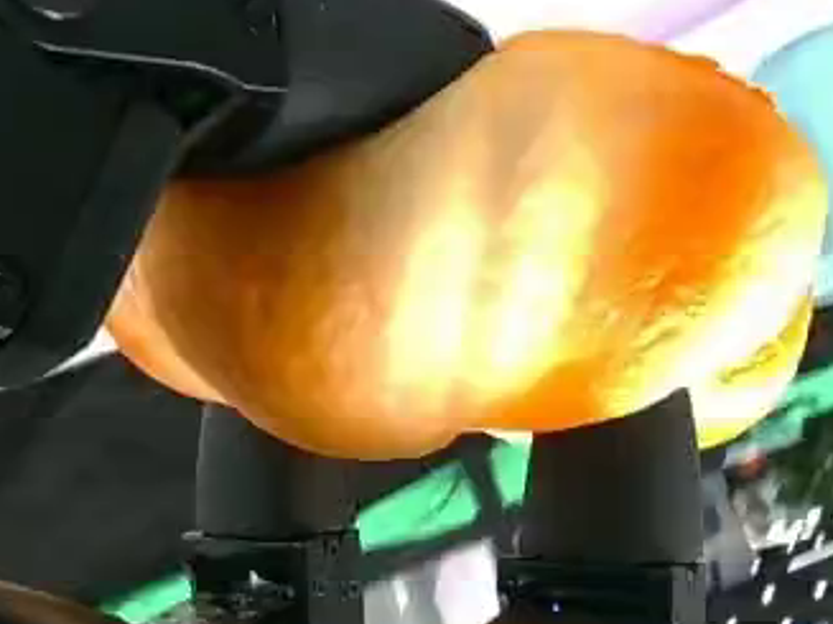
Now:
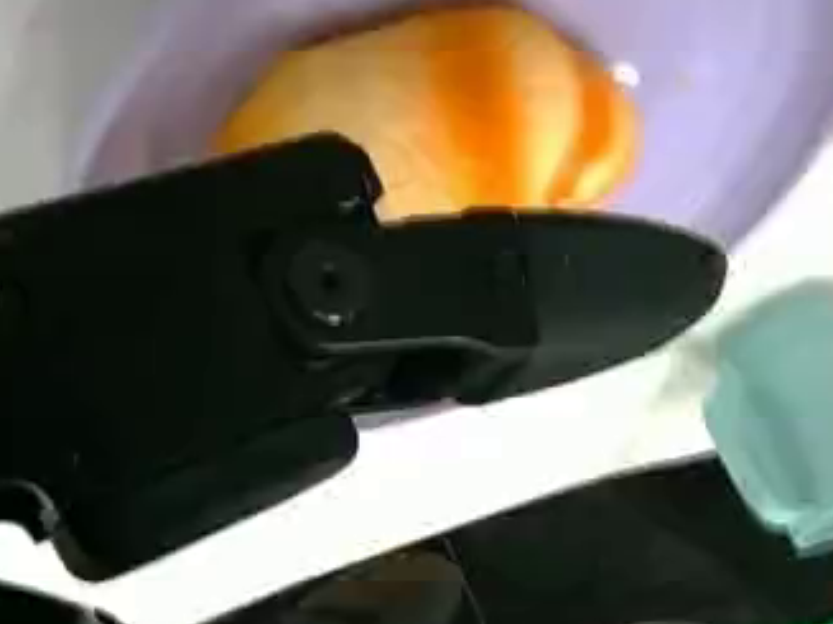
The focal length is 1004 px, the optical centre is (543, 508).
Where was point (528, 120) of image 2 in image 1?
out of view
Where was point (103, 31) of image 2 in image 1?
out of view
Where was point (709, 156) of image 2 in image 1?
out of view
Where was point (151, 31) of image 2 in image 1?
out of view
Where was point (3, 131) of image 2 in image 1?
out of view
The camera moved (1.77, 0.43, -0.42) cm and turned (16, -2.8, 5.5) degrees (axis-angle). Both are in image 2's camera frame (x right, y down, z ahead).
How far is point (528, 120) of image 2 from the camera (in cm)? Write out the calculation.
Match in image 1: out of view, so can't triangulate
Depth ≈ 19.5 cm
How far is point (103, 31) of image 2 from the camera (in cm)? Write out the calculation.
Match in image 1: out of view, so can't triangulate
Depth ≈ 17.9 cm
